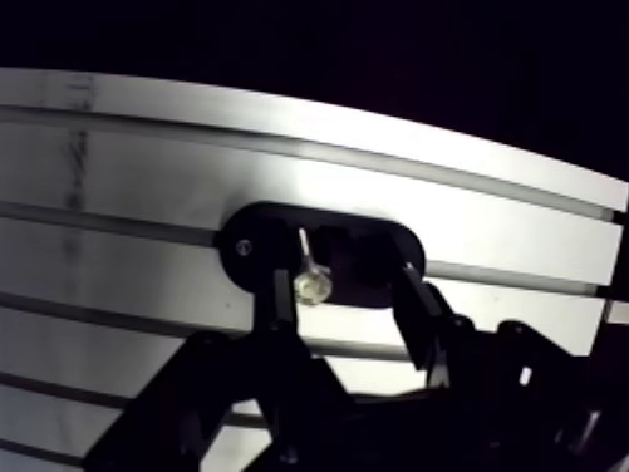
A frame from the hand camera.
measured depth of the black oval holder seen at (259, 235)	22 centimeters
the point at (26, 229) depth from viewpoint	21 centimeters
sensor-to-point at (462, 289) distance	26 centimeters
